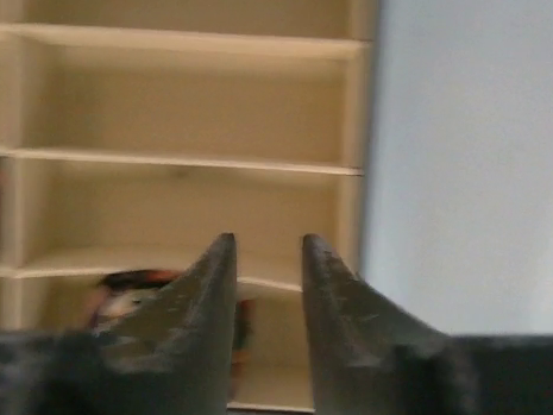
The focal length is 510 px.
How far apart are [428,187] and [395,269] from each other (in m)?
0.05

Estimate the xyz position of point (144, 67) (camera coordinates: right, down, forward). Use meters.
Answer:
(-0.072, -0.076, 0.273)

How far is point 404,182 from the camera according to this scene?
28.2cm

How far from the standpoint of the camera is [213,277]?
0.353 ft

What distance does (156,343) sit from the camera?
0.07 m

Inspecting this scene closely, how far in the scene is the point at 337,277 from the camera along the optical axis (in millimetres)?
106

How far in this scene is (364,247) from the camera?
0.942ft

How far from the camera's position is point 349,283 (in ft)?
0.34

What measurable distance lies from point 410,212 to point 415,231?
0.44 inches

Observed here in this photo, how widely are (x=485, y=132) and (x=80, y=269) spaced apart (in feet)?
0.73

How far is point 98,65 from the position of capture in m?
0.27

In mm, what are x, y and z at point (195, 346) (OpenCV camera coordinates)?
(-12, 20, 75)

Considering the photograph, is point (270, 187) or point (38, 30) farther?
point (270, 187)

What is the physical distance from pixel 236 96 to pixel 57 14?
0.11 m

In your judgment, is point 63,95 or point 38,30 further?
point 63,95

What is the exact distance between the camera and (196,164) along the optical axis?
262 millimetres

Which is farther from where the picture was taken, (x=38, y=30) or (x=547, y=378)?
(x=38, y=30)

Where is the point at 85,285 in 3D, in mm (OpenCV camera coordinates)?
(-104, 42, 278)

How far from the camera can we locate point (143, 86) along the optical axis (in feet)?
0.90

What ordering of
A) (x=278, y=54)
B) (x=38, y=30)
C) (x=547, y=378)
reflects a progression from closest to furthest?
(x=547, y=378)
(x=38, y=30)
(x=278, y=54)

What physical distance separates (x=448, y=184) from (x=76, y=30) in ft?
0.68

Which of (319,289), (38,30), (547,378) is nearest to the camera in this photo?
(547,378)

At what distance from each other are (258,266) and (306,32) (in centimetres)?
12.8
